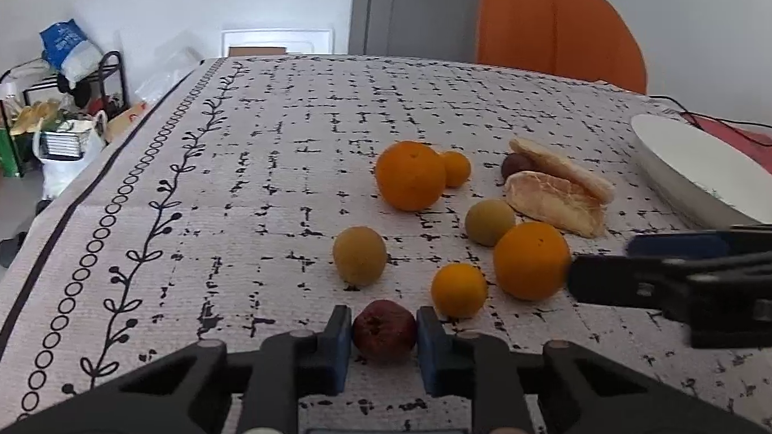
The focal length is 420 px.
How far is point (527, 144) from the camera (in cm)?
28.8
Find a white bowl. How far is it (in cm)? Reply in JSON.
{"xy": [708, 179], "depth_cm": 34.5}
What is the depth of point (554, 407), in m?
0.081
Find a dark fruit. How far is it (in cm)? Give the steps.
Pixel: (385, 328)
Edges: (384, 300), (384, 361)
Size in pixels = 361 - 300 = 61 px
True size ≈ 2.2 cm
Depth = focal length × true size / size in pixels = 420 × 2.2 / 61 = 15.1 cm
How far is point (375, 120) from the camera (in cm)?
34.8
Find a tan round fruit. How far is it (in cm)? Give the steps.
Pixel: (360, 254)
Edges: (360, 226), (360, 286)
Size in pixels = 286 - 226 = 60 px
True size ≈ 2.8 cm
Depth = focal length × true size / size in pixels = 420 × 2.8 / 60 = 19.6 cm
